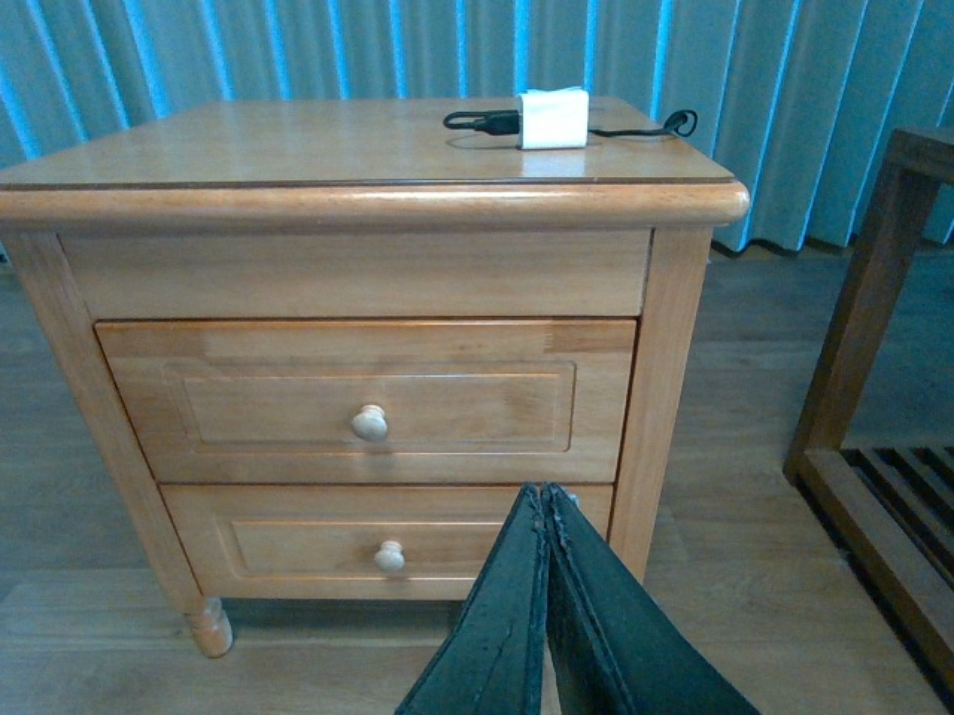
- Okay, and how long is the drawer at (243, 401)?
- 36.2 cm
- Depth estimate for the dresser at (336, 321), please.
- 39.8 cm
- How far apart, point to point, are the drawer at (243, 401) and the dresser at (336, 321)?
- 9.9 cm
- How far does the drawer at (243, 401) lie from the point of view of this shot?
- 42.9 cm
